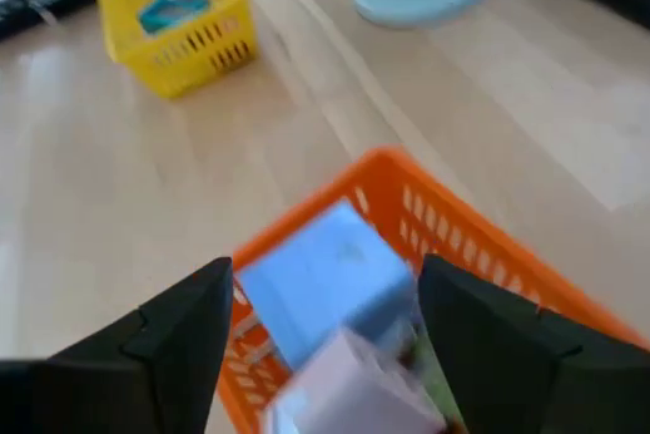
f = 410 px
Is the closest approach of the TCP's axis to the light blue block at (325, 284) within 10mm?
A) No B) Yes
A) No
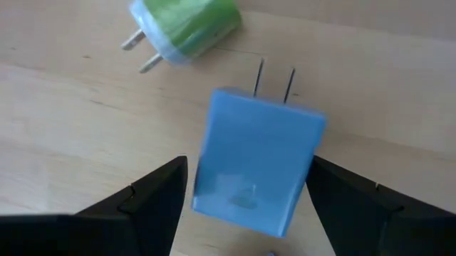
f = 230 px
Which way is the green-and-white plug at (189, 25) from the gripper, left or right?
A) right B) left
B) left
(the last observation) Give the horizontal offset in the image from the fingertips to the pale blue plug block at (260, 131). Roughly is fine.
2mm to the right
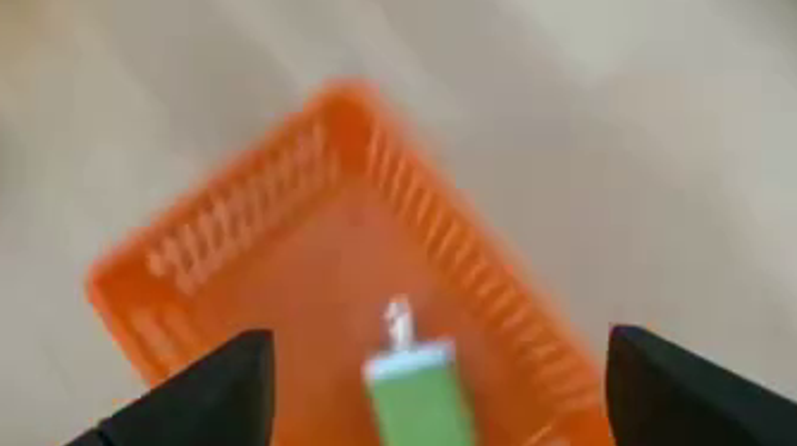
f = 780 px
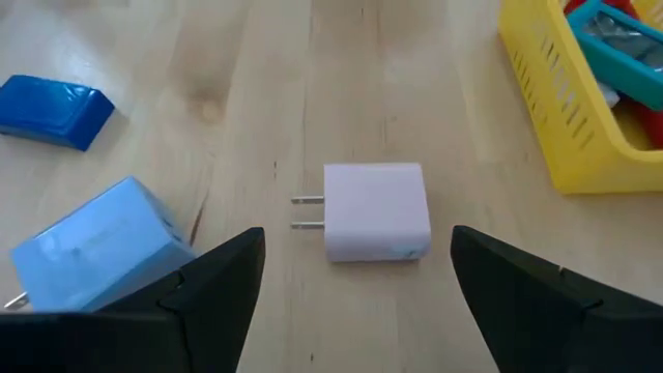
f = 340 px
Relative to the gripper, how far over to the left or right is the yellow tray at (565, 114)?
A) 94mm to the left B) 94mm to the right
B) 94mm to the right
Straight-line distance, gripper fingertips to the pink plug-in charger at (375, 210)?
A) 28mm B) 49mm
A) 28mm
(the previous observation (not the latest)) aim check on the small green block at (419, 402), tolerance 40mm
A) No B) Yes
A) No
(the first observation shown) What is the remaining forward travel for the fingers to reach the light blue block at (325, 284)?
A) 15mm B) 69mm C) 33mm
C) 33mm
